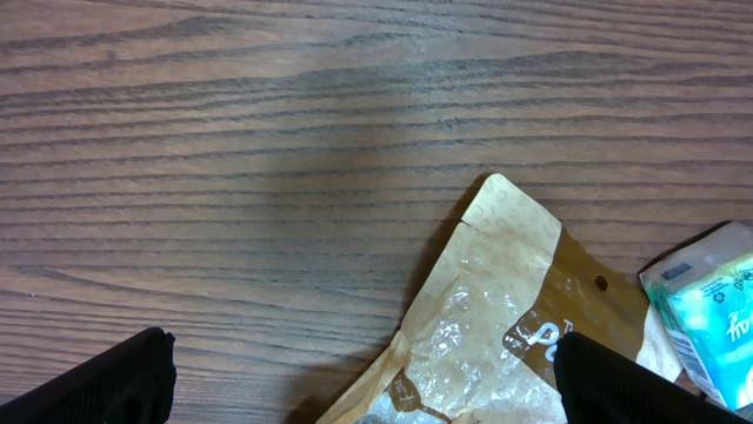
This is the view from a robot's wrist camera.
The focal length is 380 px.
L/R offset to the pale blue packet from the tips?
Right: 0.141 m.
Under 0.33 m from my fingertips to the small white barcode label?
Yes.
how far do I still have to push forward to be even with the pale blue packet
0.066 m.
